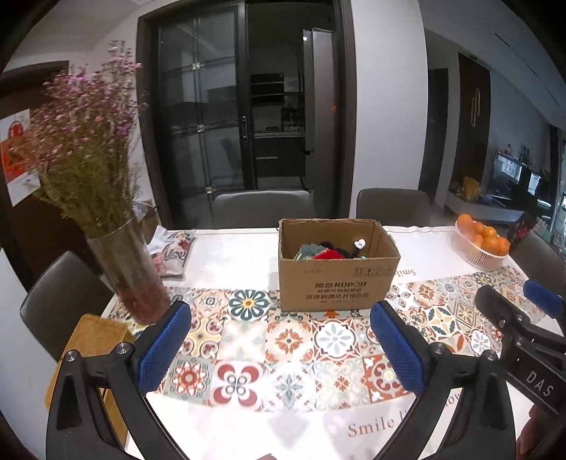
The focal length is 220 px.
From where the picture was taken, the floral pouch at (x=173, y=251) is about 22 inches away.
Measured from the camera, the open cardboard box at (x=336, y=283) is 16 inches away.
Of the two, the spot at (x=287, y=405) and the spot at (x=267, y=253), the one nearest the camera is the spot at (x=287, y=405).
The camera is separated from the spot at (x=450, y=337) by 13 inches.
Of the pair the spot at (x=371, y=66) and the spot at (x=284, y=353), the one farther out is the spot at (x=371, y=66).
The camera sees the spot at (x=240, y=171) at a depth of 62 inches.
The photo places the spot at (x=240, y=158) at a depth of 60 inches.
